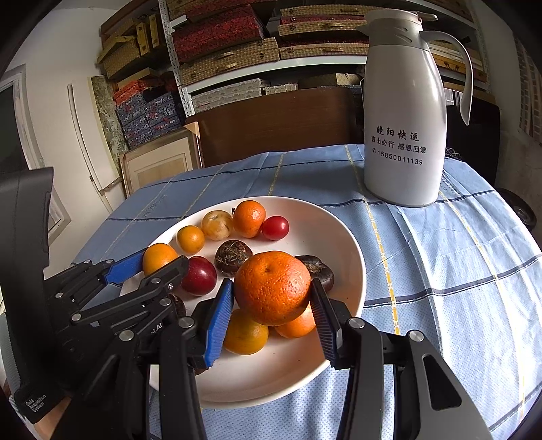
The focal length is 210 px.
[request] How far is the point at <168, 166> from the point at <318, 277>? (in centimeters) Round it. Digits only.
[reply] 119
[request] Quick one: how much further out is the point at <220, 155> than the point at <289, 320>? (in centimeters) Round it. Digits only.
[reply] 97
[request] I want to know how far the point at <168, 166> is from the camera. (in centimeters) Round it. Digits only.
[reply] 107
